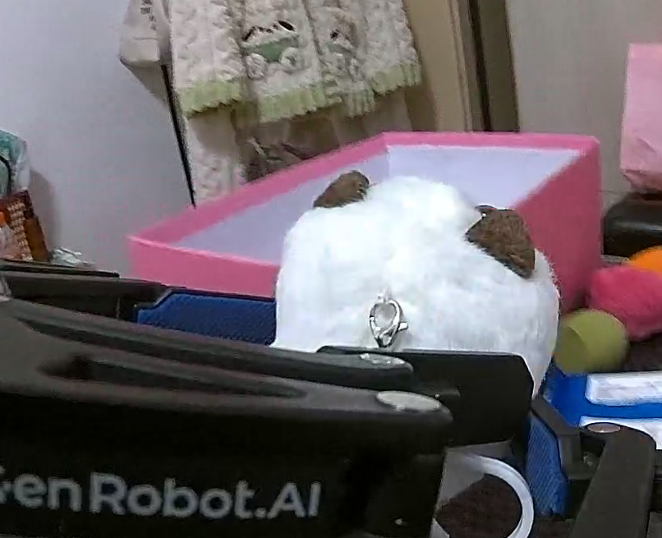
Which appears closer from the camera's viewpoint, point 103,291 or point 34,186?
point 103,291

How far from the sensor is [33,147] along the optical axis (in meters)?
1.423

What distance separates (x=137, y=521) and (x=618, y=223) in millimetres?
1042

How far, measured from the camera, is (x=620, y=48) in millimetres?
1013

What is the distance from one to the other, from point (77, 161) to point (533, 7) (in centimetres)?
118.0

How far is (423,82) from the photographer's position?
1401mm

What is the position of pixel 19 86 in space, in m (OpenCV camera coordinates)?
(-0.805, -0.455, 1.367)

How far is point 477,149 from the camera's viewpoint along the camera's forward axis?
498mm

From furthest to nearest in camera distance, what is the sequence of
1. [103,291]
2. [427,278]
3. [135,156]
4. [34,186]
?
[135,156] > [34,186] > [103,291] > [427,278]

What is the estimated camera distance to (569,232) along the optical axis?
0.395 m

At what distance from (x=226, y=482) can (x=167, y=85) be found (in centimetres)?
175.6

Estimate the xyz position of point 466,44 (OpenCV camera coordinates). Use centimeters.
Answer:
(30.4, -52.1, 132.8)

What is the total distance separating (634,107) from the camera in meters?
0.951

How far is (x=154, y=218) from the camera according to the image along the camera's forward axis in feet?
5.588

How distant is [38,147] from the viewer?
1.434 m

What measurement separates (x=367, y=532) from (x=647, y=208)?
105.3cm

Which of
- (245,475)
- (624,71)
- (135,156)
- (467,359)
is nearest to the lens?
(245,475)

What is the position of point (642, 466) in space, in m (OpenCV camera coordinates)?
(0.046, 0.030, 0.080)

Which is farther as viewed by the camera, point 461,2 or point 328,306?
point 461,2

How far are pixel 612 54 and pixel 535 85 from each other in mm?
173

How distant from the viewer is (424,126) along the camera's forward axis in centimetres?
144.9

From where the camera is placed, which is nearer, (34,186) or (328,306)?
(328,306)

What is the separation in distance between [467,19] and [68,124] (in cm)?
104.4
